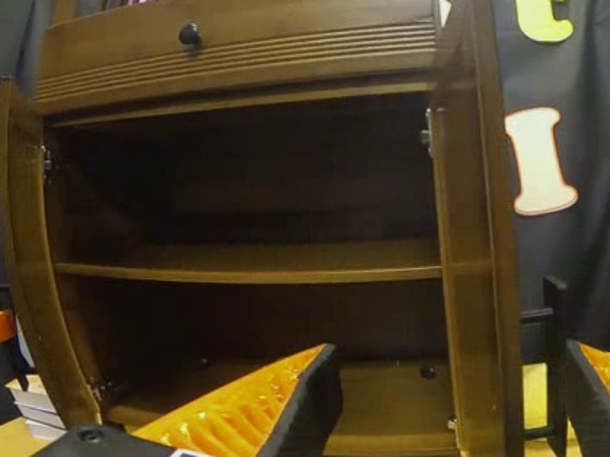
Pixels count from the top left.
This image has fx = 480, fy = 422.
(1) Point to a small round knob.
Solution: column 189, row 35
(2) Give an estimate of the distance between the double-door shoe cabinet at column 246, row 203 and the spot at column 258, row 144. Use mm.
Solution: 127 mm.
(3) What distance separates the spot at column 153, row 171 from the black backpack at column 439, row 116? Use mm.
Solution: No black backpack in this image.
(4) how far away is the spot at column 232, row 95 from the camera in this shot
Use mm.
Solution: 508 mm.
